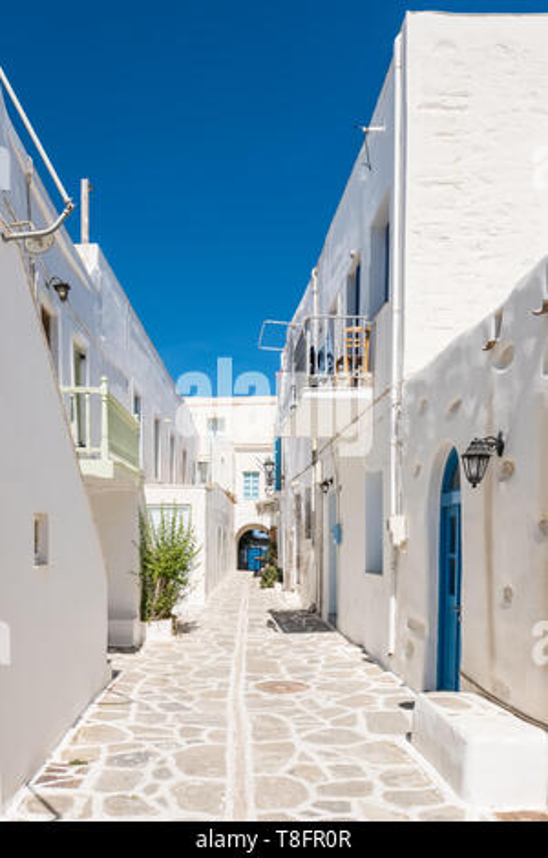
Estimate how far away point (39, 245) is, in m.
6.69
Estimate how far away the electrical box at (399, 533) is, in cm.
778.1
